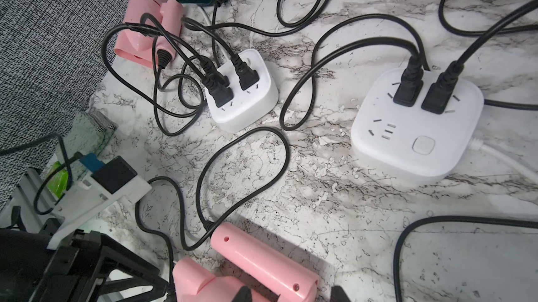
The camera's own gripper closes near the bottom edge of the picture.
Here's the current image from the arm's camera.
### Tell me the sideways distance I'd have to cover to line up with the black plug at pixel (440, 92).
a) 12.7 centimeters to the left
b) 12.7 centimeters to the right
b

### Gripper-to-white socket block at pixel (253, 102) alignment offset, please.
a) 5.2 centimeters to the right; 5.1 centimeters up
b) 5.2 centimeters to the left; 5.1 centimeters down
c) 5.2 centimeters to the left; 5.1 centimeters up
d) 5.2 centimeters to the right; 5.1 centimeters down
c

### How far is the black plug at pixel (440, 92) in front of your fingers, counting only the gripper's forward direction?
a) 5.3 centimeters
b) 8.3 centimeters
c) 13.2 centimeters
c

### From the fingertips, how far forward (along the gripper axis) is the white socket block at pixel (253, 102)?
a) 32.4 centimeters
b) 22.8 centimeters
b

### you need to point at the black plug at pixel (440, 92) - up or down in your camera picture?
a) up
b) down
a

